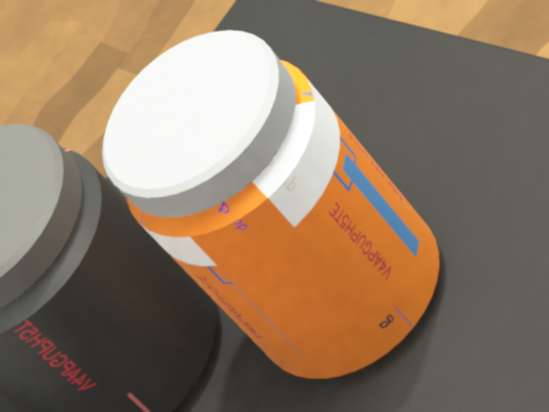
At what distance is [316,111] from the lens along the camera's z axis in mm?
708

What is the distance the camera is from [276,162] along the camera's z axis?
695mm

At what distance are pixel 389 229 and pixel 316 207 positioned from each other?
38 mm

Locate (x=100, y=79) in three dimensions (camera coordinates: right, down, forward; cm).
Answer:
(-19.7, -14.4, 253.0)

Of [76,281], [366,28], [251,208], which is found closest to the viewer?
[251,208]

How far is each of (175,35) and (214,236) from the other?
71.61 inches

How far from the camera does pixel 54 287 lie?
2.425 ft

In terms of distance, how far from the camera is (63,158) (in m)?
0.751

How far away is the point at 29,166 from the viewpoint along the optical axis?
75.3 cm

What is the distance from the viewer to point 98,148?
245.9 centimetres

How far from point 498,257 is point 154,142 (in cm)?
13.1

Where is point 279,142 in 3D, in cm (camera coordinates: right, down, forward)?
(0.1, -2.0, 69.3)

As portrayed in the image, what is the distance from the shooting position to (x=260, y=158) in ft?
2.261

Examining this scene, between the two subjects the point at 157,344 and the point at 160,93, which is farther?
the point at 157,344

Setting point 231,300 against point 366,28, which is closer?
point 231,300

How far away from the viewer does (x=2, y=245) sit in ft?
2.413

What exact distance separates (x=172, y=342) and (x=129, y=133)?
0.315 ft

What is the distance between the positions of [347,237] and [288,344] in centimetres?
4.8

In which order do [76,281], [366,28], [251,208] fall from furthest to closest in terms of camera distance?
1. [366,28]
2. [76,281]
3. [251,208]

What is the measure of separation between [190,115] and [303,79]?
40 millimetres

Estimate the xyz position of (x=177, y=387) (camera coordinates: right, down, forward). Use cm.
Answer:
(-3.4, 6.4, 78.5)

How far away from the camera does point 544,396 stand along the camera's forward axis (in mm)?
712
